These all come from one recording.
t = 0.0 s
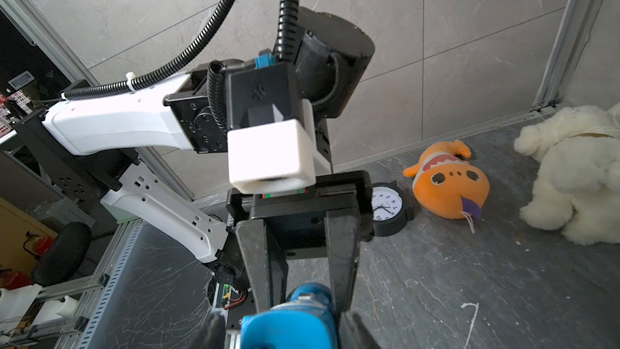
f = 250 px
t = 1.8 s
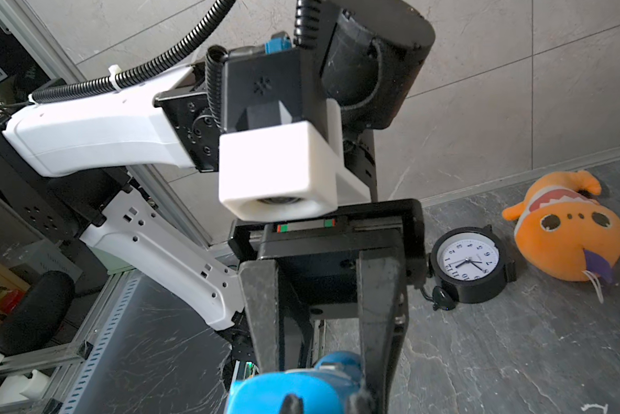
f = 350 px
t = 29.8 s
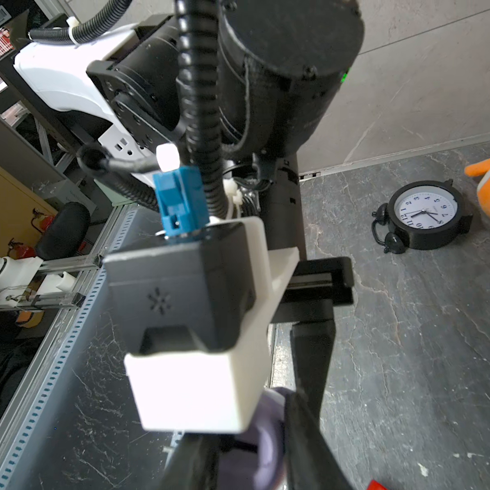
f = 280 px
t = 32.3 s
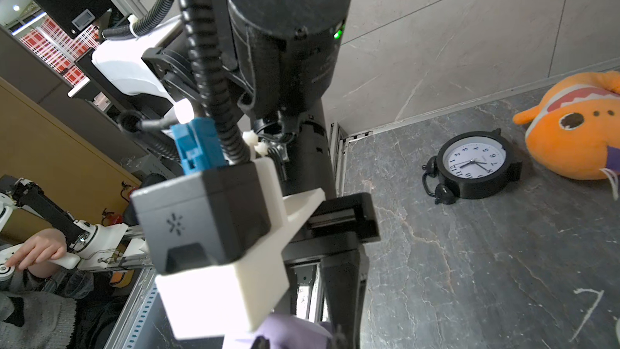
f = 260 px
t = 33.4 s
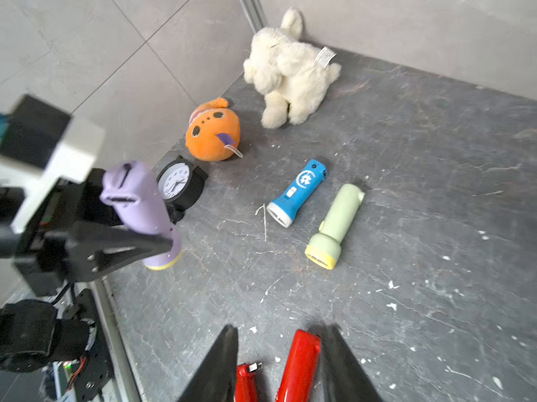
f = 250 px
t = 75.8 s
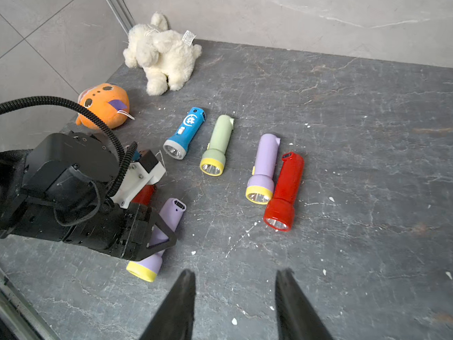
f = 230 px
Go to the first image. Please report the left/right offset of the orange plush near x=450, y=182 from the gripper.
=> 11.2in to the right
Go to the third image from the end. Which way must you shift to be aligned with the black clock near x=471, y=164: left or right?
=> right
